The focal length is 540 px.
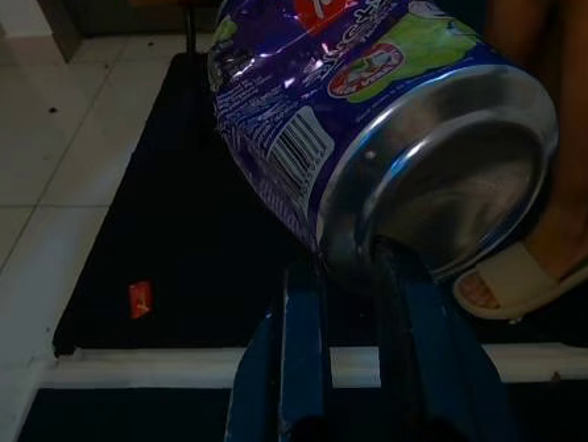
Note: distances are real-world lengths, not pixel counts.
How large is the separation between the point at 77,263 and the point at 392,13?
40.55 inches

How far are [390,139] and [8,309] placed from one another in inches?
41.88

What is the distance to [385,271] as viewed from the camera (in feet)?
0.29

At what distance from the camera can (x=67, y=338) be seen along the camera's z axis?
936 millimetres

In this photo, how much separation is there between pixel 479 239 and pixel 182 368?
805 mm

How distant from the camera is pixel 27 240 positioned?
109.9cm

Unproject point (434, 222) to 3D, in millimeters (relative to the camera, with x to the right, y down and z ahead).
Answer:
(30, 0, 114)

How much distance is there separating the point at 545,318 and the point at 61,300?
829 mm

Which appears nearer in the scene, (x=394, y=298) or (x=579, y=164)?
(x=394, y=298)

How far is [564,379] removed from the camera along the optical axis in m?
0.78

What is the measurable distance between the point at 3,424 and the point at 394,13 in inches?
37.93

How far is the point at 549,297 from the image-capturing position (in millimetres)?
836

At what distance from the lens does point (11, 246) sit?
1.09m

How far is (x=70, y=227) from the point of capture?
1102mm

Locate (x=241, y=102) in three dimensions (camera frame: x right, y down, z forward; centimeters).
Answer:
(-1.3, -3.0, 13.2)

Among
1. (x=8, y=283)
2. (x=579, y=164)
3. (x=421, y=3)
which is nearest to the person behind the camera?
(x=421, y=3)

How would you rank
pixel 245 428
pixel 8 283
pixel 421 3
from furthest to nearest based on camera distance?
pixel 8 283
pixel 421 3
pixel 245 428

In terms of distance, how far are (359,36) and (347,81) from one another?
15 mm

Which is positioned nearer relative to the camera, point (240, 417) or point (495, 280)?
point (240, 417)

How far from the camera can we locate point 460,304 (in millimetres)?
860

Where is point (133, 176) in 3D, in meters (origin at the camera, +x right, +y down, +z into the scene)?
(-0.348, -0.099, 1.172)

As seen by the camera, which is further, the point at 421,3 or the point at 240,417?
the point at 421,3

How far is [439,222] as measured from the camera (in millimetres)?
116
